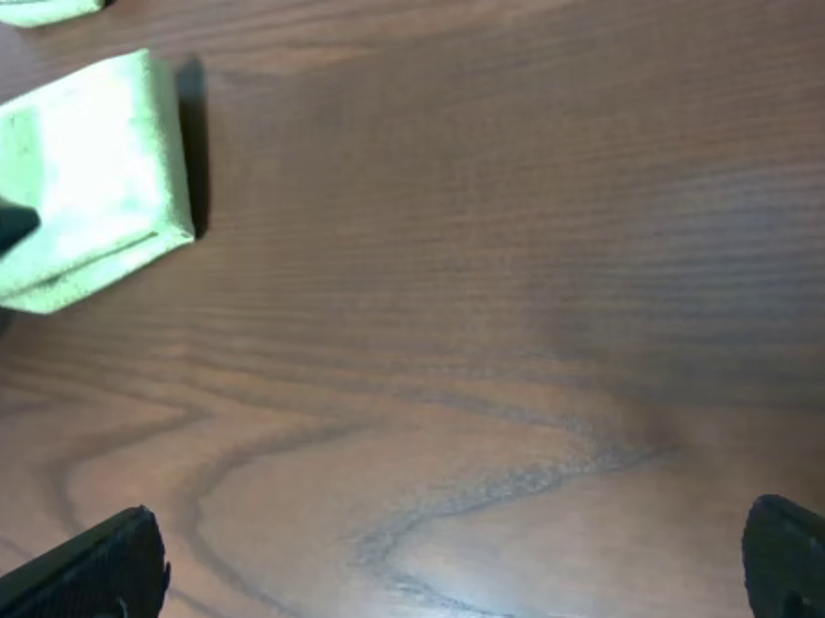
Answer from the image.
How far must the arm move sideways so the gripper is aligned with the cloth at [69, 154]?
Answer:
Left 19.8 cm.
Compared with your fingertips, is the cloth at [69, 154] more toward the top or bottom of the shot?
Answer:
Top.
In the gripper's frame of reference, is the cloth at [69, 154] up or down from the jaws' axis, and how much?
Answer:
Up 2.5 cm.
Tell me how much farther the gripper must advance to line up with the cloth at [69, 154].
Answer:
25.1 cm.
